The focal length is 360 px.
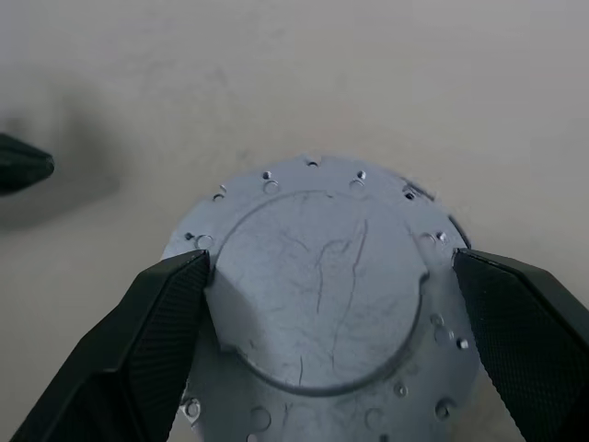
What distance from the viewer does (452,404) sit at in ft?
0.265

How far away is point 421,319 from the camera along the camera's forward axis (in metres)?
0.088

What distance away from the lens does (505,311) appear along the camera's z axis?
74 mm

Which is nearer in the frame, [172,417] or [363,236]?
[172,417]

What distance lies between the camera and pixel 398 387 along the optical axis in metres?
0.081

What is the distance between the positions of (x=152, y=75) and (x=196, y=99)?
3.9 centimetres

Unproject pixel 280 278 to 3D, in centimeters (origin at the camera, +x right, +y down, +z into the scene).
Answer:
(-0.2, 1.5, 9.3)

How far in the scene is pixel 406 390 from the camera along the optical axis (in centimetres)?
8.1

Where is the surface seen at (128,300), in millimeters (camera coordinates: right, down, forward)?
(-30, 15, 68)

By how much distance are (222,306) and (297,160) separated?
0.170 ft

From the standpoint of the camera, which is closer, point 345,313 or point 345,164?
point 345,313

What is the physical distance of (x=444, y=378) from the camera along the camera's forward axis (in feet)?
0.271

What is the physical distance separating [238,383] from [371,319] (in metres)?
0.035

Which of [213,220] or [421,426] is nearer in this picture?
[421,426]

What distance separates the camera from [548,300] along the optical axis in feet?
0.213

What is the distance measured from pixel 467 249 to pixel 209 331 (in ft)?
0.232

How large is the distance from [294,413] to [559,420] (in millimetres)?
49

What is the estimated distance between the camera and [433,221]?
10.3 cm

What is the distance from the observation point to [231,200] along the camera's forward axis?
11.0 centimetres

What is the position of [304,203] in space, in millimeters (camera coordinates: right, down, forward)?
(4, -5, 105)
